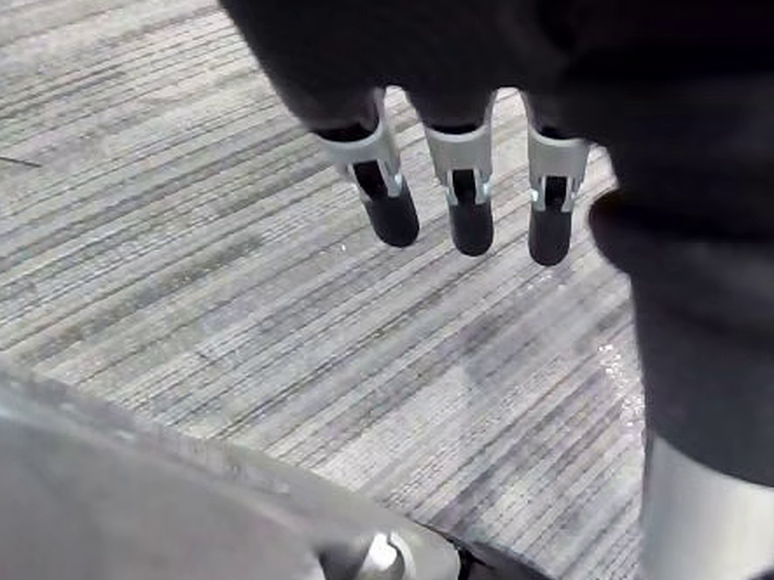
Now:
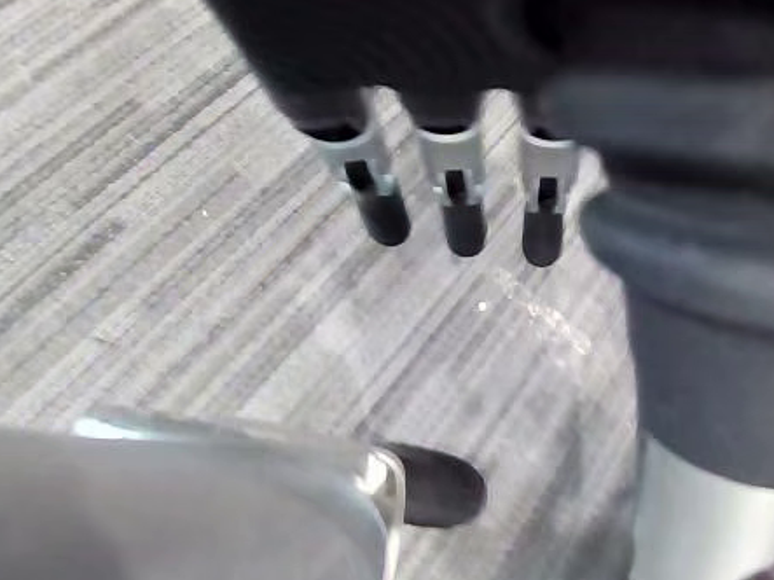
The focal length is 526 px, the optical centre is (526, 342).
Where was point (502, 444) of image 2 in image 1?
[594, 575]
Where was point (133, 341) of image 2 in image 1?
[235, 363]
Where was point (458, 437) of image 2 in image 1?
[547, 551]
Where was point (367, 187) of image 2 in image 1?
on the gripper
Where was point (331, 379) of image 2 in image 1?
[424, 453]
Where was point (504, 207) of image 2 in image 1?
hidden
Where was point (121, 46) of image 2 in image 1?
hidden
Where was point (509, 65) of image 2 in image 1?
on the gripper
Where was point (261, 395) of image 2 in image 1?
[347, 454]
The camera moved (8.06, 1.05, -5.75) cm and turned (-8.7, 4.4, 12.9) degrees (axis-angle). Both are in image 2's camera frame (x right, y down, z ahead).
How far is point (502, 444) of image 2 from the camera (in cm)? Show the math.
Same point in image 1: (594, 575)
Lens distortion: small
With the camera's turn undone = (594, 575) rotated by (8.7, -4.4, -12.9) degrees = (590, 469)
Disparity in x = 590 - 502 = 88 px
Pixels from centre = 590 - 526 = 64 px
Depth = (focal length · move right - pixels from centre · move ahead) / disparity = (526 · 8.06 - 64 · (-5.75)) / 88 = (4239.56 - (-368)) / 88 = 4607.56 / 88 = 52.4 cm
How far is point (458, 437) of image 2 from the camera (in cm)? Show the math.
Same point in image 1: (547, 551)
Lens distortion: small
With the camera's turn undone = (547, 551) rotated by (8.7, -4.4, -12.9) degrees = (542, 458)
Disparity in x = 542 - 458 = 84 px
Pixels from centre = 542 - 526 = 16 px
Depth = (focal length · move right - pixels from centre · move ahead) / disparity = (526 · 8.06 - 16 · (-5.75)) / 84 = (4239.56 - (-92)) / 84 = 4331.56 / 84 = 51.6 cm
